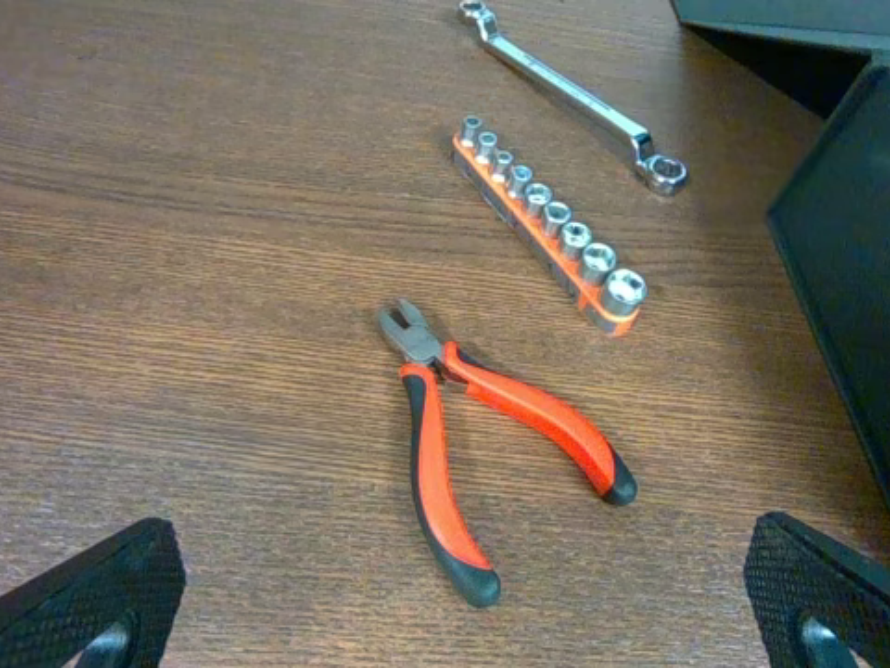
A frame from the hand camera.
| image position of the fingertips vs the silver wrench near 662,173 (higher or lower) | lower |
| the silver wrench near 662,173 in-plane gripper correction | 4 in to the right, 1 in up |
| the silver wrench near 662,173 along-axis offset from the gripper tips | 9 in |
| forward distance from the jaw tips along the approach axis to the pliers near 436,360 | 5 in |
